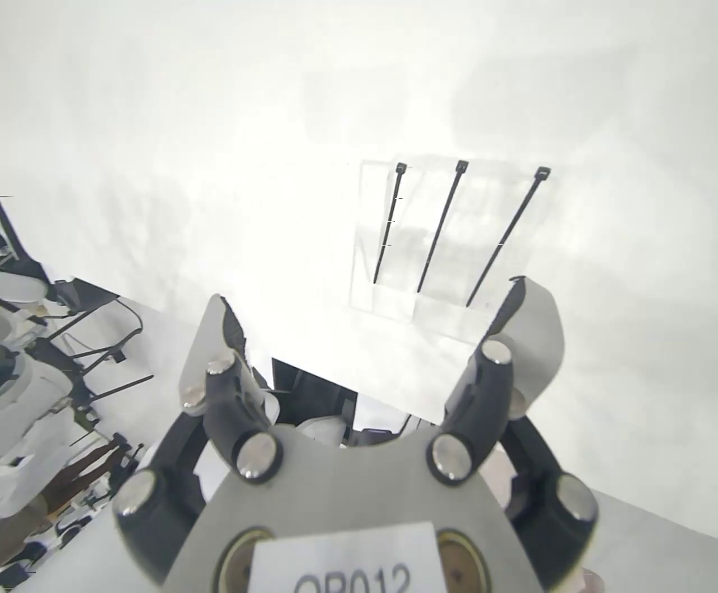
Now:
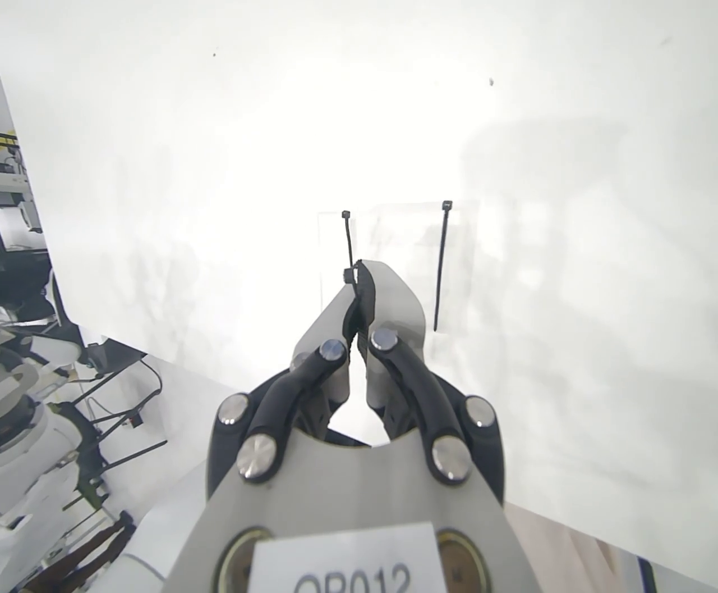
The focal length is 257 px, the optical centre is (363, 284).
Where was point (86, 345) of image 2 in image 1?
[52, 281]
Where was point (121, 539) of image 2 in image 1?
[117, 454]
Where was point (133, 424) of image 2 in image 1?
[116, 360]
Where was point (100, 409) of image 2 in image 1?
[78, 345]
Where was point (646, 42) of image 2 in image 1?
out of view
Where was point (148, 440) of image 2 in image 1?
[134, 375]
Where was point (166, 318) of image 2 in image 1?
[151, 266]
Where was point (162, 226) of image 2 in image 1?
[137, 152]
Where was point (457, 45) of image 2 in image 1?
out of view
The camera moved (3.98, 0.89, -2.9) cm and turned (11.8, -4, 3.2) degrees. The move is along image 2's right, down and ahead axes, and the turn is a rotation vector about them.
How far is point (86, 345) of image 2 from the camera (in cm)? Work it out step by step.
In image 1: (52, 281)
Lens distortion: too large to triangulate
Depth by eye ≈ 152.2 cm
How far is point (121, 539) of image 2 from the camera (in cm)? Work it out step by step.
In image 1: (117, 454)
Lens distortion: too large to triangulate
Depth by eye ≈ 270.8 cm
